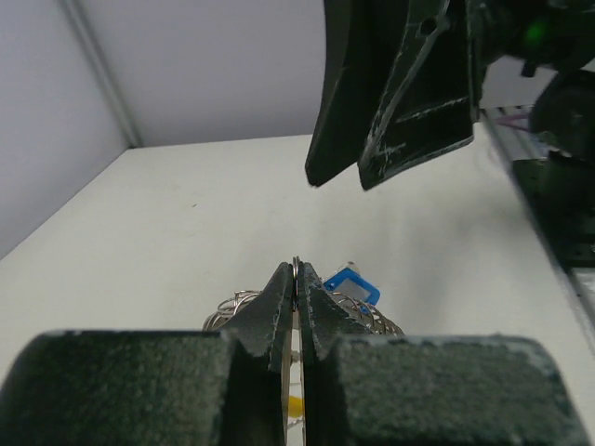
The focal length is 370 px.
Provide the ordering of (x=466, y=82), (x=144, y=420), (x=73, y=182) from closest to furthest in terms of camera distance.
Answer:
(x=144, y=420), (x=466, y=82), (x=73, y=182)

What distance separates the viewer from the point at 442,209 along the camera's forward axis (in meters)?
0.445

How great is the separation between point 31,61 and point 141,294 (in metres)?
0.477

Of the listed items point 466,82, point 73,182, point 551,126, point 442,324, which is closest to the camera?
point 466,82

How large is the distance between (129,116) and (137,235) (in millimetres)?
404

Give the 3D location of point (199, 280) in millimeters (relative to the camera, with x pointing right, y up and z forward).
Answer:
(-114, -62, 420)

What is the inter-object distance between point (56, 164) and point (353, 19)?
2.087 ft

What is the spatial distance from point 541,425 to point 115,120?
2.930 ft

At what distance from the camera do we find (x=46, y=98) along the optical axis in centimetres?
62.6

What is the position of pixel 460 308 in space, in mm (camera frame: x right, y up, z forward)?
(149, -75, 332)

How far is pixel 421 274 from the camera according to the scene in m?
0.372

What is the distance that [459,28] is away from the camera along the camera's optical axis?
17.9 cm

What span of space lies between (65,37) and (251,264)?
0.594 m

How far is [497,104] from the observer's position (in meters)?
0.651

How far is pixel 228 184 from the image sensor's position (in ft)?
1.909

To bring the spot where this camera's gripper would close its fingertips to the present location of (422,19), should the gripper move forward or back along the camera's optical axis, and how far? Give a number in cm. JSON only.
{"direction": "forward", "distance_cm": 2.2}

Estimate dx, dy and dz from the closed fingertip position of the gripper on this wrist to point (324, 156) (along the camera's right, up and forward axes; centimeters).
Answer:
(1.5, 5.6, 4.9)

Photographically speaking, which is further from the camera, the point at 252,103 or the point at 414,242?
the point at 252,103

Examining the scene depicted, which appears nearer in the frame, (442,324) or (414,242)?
(442,324)

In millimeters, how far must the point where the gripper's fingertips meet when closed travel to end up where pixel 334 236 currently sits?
294

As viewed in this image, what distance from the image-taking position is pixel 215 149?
69.7cm

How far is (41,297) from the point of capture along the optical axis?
17.34 inches

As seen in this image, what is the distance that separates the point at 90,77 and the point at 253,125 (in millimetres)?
334

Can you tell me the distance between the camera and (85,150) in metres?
0.702

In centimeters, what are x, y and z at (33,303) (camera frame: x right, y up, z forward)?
(-31.9, -9.3, 43.5)

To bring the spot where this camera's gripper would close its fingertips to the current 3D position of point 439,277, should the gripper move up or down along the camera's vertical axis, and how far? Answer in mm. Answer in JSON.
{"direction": "down", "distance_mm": 33}

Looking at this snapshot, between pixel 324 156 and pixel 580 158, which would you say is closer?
pixel 324 156
